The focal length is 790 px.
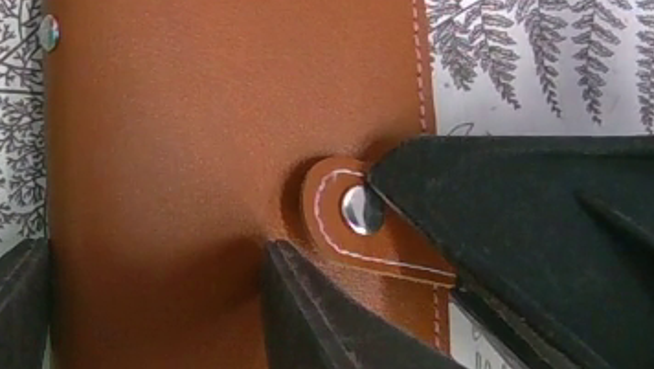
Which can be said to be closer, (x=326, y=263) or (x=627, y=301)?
(x=627, y=301)

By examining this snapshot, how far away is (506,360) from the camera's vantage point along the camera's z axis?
18.8cm

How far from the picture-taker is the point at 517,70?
204 mm

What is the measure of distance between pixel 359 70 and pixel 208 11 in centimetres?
3.4

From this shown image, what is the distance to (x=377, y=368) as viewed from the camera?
9.1 cm

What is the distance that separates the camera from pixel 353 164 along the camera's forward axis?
0.529ft

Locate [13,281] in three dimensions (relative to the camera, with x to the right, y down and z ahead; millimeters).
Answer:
(-47, 15, 113)

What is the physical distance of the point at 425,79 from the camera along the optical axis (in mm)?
175

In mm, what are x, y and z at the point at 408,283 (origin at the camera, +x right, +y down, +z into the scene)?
(16, 20, 169)

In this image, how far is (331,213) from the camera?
157 mm

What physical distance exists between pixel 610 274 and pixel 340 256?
0.047 meters

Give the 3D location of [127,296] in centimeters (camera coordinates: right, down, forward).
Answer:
(-3.7, 2.1, 14.2)

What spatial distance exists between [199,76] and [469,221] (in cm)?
5.6

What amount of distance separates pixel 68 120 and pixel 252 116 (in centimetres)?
3.6

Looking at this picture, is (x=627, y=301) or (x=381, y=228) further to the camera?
(x=381, y=228)

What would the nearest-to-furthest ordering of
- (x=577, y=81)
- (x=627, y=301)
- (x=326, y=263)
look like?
(x=627, y=301), (x=326, y=263), (x=577, y=81)

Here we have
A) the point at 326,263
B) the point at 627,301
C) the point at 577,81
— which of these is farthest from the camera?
the point at 577,81

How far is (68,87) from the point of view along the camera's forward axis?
0.141 metres

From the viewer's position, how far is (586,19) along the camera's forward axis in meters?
0.215

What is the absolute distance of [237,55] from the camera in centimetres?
15.5

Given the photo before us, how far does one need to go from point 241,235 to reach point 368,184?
28 millimetres

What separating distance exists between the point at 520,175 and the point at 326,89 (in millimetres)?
41

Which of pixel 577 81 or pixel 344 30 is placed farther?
pixel 577 81
